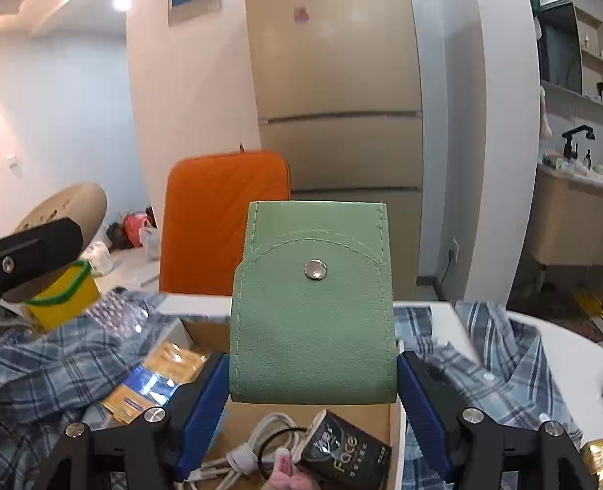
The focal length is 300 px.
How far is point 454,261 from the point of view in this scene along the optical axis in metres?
1.256

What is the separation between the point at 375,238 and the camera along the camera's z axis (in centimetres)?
13.7

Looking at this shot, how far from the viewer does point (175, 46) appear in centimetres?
123.3

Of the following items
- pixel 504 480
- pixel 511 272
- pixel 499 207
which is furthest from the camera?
pixel 511 272

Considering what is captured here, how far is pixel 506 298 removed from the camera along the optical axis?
1.084 meters

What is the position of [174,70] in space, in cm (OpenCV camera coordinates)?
(-68.1, -95.6, 129.5)

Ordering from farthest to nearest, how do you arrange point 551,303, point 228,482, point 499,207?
point 551,303
point 499,207
point 228,482

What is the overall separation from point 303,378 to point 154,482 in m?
0.073

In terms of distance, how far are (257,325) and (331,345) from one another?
32mm

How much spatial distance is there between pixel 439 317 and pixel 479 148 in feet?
2.879

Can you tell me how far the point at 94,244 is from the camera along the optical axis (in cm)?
219.2

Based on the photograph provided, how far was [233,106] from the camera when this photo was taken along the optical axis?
1358 millimetres

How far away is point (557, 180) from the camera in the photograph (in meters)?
0.815

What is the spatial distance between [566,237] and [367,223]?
1.325m

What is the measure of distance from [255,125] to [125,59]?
2.522m

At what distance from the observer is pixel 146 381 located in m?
0.194

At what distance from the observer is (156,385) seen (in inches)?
7.51

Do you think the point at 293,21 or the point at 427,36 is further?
the point at 427,36

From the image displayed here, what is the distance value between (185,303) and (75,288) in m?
0.175

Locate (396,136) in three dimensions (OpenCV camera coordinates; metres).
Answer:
(0.288, -0.339, 0.843)

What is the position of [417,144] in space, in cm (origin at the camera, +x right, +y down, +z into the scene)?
(35.5, -32.0, 84.2)

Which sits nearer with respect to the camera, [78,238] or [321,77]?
[78,238]

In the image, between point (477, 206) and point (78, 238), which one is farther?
point (477, 206)
